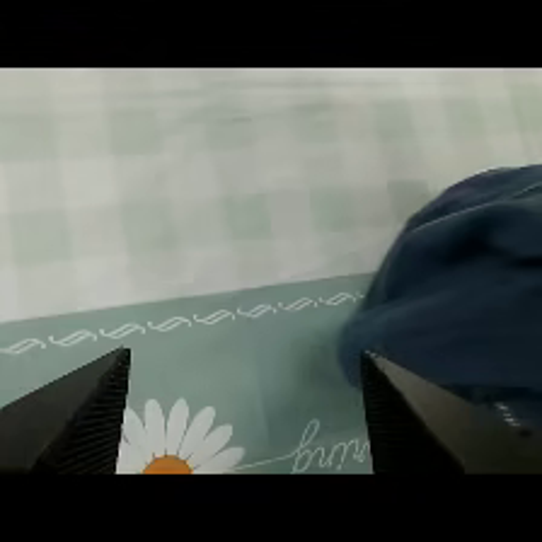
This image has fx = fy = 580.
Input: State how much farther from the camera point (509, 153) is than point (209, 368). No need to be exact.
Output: Roughly 118 millimeters
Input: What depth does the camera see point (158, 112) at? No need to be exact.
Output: Roughly 451 millimeters
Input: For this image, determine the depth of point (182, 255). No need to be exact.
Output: Roughly 435 millimeters
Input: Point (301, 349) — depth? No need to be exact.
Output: Roughly 448 millimeters
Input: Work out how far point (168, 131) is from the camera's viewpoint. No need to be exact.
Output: Roughly 450 millimeters
